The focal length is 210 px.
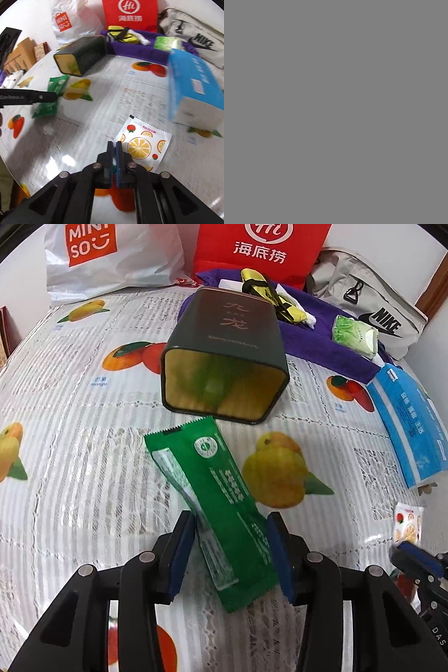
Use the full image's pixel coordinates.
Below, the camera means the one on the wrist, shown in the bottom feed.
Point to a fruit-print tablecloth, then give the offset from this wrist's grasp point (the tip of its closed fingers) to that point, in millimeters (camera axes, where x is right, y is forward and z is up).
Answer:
(61, 431), offset (-135, 7, 61)

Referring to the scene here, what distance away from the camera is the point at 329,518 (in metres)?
0.142

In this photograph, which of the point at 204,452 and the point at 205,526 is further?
the point at 204,452

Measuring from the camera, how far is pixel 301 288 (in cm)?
33.0

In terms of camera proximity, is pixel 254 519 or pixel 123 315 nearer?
pixel 254 519

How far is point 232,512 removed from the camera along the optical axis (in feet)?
0.385

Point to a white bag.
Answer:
[106,255]

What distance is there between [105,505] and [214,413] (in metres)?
0.103

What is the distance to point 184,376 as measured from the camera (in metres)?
0.130

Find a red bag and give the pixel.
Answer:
(258, 251)

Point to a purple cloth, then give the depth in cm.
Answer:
[320, 341], 21.2 cm

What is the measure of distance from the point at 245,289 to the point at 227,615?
1.059ft

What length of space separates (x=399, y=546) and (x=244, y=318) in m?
0.246

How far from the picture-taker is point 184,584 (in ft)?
0.342

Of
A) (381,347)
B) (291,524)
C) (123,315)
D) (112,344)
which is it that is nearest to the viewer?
(291,524)

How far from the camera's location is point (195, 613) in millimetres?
97

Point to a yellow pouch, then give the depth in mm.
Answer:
(279, 303), 226 mm

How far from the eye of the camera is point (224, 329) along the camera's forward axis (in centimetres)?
12.5

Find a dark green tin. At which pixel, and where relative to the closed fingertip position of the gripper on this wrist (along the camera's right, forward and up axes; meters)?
[230, 352], offset (0.000, -0.013, 0.100)

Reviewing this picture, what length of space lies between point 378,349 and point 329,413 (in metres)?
0.258

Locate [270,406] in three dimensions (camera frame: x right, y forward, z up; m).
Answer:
(0.033, 0.150, 0.030)

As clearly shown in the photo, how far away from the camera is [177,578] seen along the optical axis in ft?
0.221

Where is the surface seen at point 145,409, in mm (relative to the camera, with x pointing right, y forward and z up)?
(-62, 158, 31)
